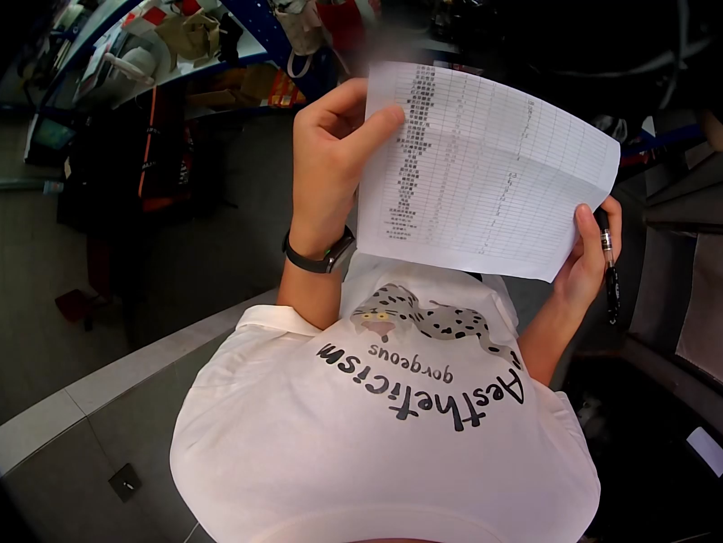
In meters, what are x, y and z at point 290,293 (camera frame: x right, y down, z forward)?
(-0.076, 0.023, 0.288)

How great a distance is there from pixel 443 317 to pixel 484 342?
0.06 metres

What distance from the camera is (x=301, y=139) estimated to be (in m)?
0.17

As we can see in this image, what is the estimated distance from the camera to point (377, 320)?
0.27 m

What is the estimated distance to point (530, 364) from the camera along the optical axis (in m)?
0.31

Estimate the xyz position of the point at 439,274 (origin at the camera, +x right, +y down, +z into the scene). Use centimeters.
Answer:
(11.3, 0.5, 39.0)

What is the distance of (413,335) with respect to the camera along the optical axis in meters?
0.26

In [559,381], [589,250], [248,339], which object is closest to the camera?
[589,250]

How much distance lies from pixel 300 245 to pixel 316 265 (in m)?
0.03

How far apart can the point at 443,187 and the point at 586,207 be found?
13.4 centimetres

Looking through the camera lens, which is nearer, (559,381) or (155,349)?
(155,349)

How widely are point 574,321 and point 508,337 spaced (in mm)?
82

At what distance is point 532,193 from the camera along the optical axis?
0.18 metres

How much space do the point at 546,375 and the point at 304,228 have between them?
1.145 ft

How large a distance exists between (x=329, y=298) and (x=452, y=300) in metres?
0.17

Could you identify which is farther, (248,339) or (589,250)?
(248,339)

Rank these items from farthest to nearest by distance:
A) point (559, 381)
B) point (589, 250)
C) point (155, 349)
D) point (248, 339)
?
point (559, 381)
point (155, 349)
point (248, 339)
point (589, 250)

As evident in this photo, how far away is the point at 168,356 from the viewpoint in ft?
1.90

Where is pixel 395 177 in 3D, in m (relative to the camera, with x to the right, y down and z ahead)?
(0.025, -0.070, 0.197)

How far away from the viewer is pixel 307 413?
17.6 centimetres

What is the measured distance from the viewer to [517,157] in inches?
6.42

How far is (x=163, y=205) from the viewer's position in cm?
116.7
